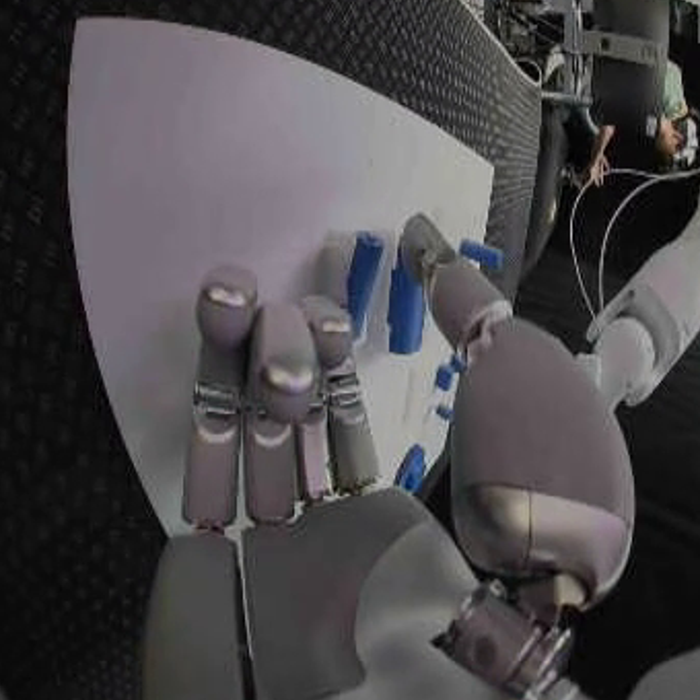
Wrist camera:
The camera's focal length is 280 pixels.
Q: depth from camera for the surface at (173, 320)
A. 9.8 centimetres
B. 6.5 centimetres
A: A
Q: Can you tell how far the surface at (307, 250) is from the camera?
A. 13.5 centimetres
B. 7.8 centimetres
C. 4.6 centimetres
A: A
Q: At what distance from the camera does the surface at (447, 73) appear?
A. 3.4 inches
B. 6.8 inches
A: B
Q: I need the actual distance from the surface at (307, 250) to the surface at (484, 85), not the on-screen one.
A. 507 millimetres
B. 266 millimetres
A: B
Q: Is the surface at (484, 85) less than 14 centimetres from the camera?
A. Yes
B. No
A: B
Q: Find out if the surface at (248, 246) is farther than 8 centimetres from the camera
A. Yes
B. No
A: A
